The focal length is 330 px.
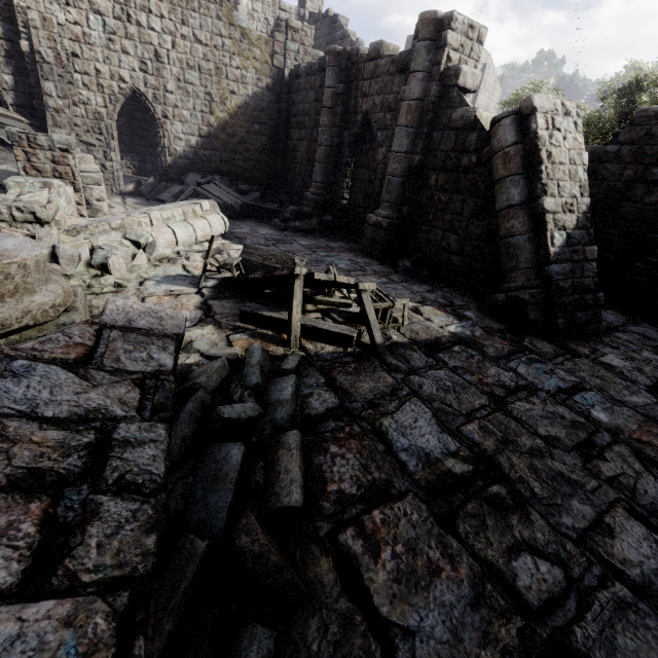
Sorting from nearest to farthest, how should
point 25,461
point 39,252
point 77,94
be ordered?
point 25,461
point 39,252
point 77,94

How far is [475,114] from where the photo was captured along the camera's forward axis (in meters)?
7.75

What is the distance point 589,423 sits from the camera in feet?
13.7

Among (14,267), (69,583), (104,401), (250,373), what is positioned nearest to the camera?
(69,583)

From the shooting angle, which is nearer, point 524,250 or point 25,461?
point 25,461

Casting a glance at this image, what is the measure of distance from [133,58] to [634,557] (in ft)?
61.7

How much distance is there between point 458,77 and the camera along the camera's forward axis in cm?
797

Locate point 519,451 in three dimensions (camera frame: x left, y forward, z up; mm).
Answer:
(-2061, 3555, -1327)

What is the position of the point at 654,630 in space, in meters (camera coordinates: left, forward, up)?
(-2.21, 2.23, -2.05)

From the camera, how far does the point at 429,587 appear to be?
226 cm

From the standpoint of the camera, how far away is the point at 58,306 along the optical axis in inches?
88.7

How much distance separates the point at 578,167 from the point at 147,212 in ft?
31.2

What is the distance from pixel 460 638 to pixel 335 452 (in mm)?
1543

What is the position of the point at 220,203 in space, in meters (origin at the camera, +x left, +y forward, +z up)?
(4.28, 12.98, 4.97)

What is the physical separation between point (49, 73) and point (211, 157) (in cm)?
587

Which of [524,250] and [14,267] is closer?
[14,267]

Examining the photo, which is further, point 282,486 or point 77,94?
point 77,94

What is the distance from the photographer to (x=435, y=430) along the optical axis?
366 centimetres

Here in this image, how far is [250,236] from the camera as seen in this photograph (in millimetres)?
10648

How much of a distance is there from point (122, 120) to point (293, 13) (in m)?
13.4

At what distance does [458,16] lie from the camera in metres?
7.75

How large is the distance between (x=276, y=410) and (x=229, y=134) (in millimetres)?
16252

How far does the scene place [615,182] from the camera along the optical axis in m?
9.55
